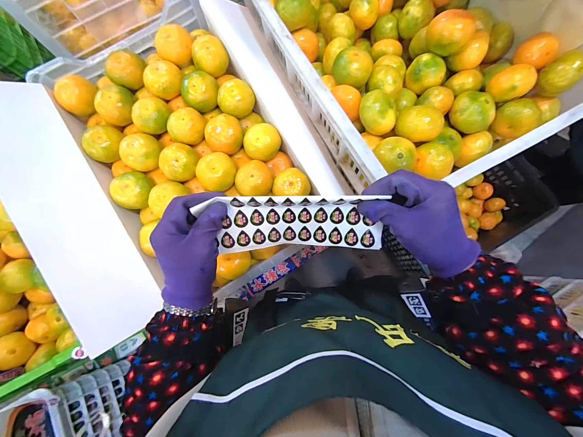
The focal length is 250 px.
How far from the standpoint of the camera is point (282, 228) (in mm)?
329

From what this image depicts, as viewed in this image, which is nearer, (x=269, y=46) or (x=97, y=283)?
(x=97, y=283)

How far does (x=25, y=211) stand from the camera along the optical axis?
36.2cm

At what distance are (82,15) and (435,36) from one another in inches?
28.79

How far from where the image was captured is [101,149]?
44.7 centimetres

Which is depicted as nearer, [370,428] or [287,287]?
[370,428]

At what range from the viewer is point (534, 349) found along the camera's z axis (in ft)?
0.784

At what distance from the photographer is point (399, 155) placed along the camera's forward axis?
0.369 m

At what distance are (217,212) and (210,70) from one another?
334 millimetres

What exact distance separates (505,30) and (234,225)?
0.596 meters

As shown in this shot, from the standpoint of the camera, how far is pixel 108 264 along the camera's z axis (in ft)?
1.416

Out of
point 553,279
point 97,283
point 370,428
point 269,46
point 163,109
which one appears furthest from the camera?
point 553,279

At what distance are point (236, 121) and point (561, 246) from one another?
1612 mm

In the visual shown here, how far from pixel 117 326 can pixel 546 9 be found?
2.823 feet

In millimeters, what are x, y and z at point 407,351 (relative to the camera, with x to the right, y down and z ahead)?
(102, 117, 223)

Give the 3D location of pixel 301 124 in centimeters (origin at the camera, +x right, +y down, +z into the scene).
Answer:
(1.9, -17.4, 46.7)

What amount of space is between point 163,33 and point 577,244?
1.811m

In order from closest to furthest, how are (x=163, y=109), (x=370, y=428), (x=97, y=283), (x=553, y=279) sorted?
(x=370, y=428) → (x=97, y=283) → (x=163, y=109) → (x=553, y=279)

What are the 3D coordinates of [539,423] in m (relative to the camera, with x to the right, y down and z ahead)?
(0.170, 0.141, 0.173)

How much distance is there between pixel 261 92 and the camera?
45.6 centimetres

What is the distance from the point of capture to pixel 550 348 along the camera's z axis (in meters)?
0.239

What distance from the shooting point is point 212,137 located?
0.451 meters

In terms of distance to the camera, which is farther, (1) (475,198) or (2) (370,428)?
(1) (475,198)
